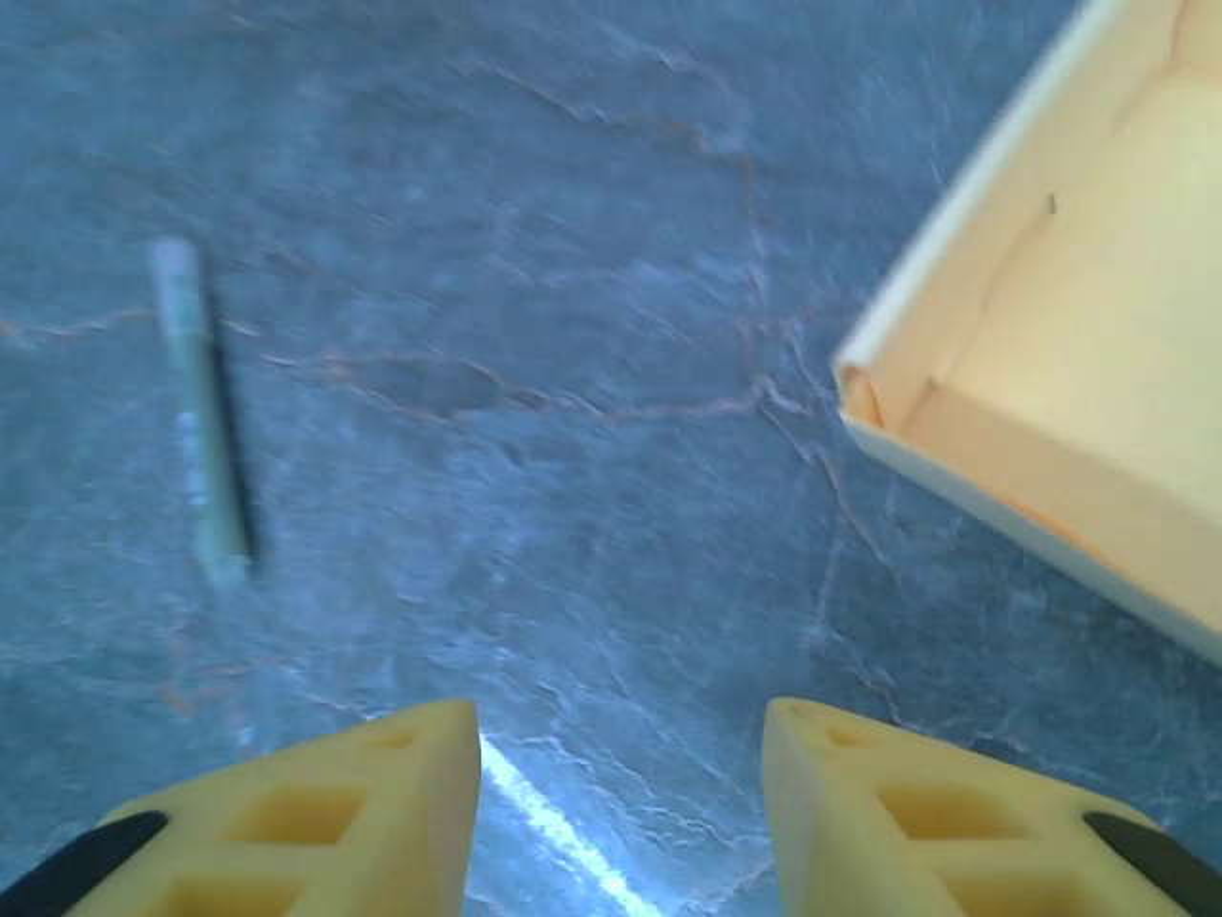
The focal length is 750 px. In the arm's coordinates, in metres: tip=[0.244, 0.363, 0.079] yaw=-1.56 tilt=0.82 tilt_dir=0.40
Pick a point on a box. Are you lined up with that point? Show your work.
Box: at (1028, 367)
Going straight down, the gripper lands at: (741, 710)
Gap right in the image ≈ 0.061 m
Gap up in the image ≈ 0.065 m
Image right, in the arm's axes = (cos(yaw), sin(yaw)) = (cos(-1.56), sin(-1.56)) = (0.011, -1.000)
Image up, in the arm's axes = (-sin(yaw), cos(yaw)) = (1.000, 0.011)
Move = gap right * image right + gap up * image up = 0.061 * (0.011, -1.000) + 0.065 * (1.000, 0.011) = (0.066, -0.060) m
Goal = tip + move = (0.244, 0.363) + (0.066, -0.060) = (0.310, 0.303) m
Distance to move = sqrt(0.066^2 + (-0.060)^2) = 0.089 m
Lined up (within 0.02 m)? 0.089 >= 0.02, so no
